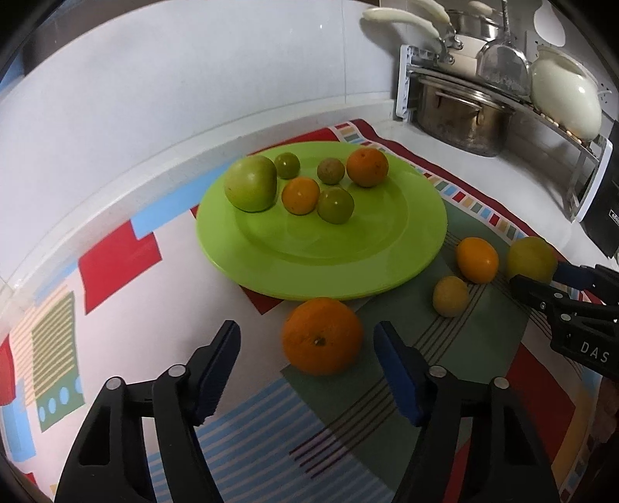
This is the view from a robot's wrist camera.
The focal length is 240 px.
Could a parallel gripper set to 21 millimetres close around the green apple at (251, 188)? no
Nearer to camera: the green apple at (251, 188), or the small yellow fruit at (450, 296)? The small yellow fruit, by the look of it.
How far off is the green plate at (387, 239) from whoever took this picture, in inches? 6.8 inches from the camera.
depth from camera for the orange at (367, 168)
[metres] It's roughly 0.203 metres from the lens.
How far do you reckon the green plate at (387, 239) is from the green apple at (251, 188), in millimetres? Best guess: 114 millimetres.
